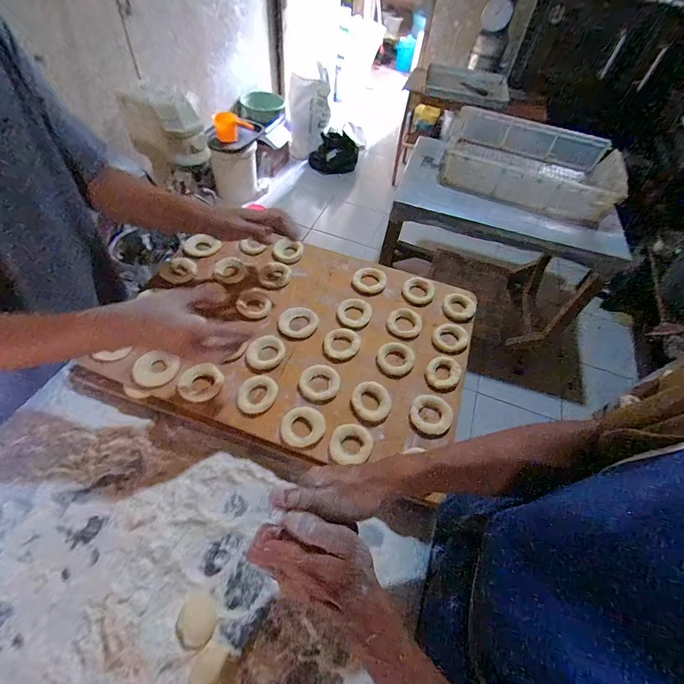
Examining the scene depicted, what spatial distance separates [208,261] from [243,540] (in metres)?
0.501

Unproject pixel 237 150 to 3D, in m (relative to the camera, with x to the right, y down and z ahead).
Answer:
(-0.702, -1.283, 2.374)

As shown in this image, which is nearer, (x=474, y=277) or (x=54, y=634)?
(x=54, y=634)

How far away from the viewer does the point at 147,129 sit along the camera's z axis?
5.105 feet

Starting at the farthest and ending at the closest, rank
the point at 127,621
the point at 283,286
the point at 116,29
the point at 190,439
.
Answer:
the point at 116,29, the point at 283,286, the point at 190,439, the point at 127,621

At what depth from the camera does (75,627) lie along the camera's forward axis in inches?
15.47

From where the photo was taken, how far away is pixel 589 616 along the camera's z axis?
0.308 meters

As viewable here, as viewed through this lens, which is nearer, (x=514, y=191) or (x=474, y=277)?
(x=514, y=191)

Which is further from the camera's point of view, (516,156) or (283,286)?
(516,156)

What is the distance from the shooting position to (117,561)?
0.430 meters

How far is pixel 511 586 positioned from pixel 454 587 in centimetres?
5.3

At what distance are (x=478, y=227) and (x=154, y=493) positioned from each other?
1.292 m

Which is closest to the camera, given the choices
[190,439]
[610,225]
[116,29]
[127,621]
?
[127,621]

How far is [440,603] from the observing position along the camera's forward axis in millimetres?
349

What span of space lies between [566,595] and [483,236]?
1.280 metres

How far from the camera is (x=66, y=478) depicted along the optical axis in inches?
19.09

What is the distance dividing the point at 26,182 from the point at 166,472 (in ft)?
1.609

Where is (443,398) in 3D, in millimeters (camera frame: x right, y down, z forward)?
(164, 91, 571)

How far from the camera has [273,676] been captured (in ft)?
1.279

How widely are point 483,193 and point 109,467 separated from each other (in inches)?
58.56

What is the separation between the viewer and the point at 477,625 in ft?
1.080

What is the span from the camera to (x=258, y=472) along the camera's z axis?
1.675 feet

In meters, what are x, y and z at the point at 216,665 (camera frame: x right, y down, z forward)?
(-0.137, 0.355, 0.388)
